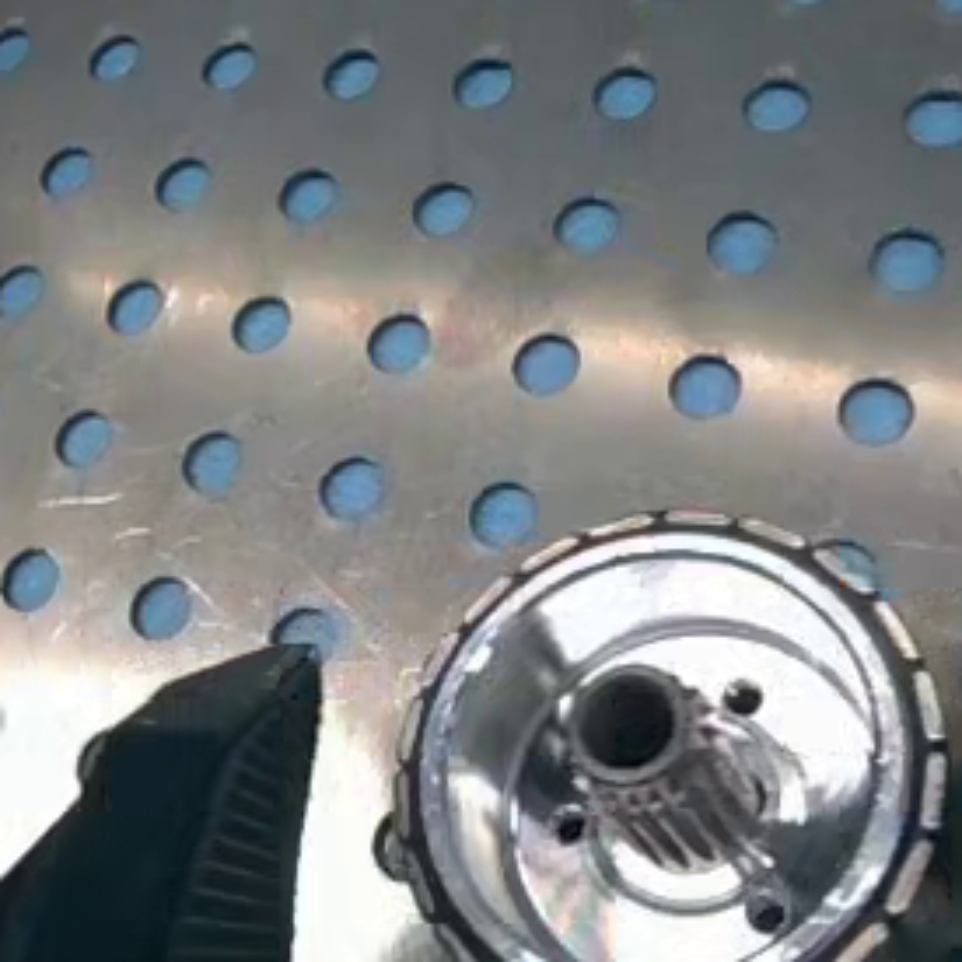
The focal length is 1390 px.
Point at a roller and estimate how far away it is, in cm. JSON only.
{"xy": [666, 820], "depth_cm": 9.9}
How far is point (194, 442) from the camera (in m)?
0.148
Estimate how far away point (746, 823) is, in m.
0.099
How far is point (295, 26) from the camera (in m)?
0.167
